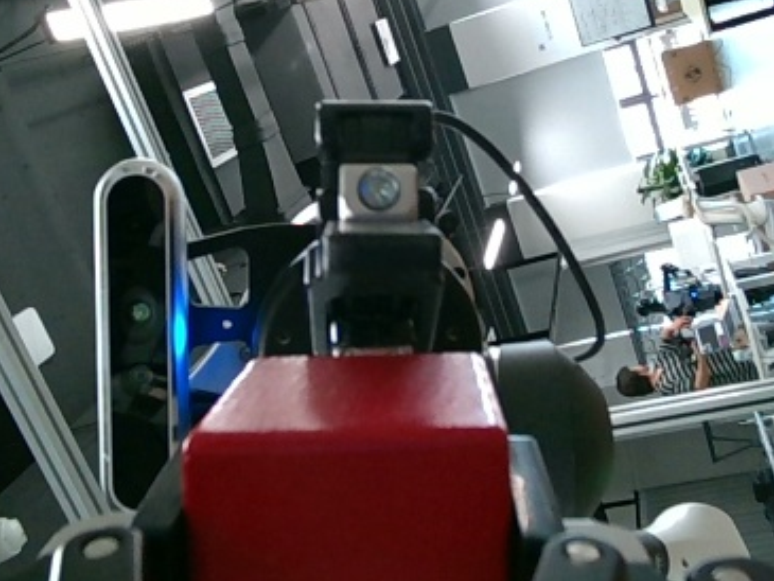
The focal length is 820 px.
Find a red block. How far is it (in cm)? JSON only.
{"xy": [348, 499], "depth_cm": 12.2}
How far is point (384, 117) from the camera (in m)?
0.234
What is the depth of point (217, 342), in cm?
30.5
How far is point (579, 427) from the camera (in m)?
0.292
